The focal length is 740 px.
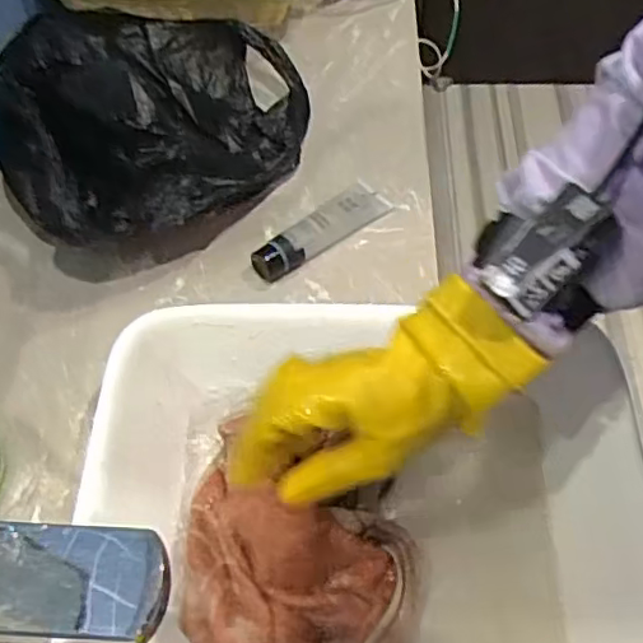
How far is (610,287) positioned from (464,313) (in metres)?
0.080

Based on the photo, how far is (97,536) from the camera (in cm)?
28.3

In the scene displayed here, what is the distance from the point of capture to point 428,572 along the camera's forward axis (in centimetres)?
53.3

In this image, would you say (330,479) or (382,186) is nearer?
(330,479)

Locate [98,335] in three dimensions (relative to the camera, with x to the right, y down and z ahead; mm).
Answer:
(-182, 11, 600)

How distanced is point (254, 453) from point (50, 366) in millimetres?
239

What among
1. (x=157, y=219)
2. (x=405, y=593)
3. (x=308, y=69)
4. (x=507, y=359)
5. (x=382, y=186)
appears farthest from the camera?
(x=308, y=69)

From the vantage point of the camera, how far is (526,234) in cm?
36.7

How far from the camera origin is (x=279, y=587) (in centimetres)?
51.4

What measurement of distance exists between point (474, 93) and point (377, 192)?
1.243 m

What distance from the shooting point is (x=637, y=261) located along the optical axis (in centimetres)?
38.2

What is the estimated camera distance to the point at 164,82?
2.338 feet

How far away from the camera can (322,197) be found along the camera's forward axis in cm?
68.6

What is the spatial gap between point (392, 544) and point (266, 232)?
0.292 meters

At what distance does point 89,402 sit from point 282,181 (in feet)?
0.861

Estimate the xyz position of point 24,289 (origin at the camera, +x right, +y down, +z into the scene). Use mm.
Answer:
(-251, -27, 621)

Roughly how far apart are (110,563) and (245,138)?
51.8 cm

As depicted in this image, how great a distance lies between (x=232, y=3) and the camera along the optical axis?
29.30 inches

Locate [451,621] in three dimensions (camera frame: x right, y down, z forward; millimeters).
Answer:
(91, 210, 517)

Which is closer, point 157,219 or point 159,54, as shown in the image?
point 157,219

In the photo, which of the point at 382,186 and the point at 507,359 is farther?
the point at 382,186

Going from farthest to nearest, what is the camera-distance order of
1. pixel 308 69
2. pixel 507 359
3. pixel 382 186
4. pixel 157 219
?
1. pixel 308 69
2. pixel 382 186
3. pixel 157 219
4. pixel 507 359

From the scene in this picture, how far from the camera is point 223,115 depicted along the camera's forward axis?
72.6cm
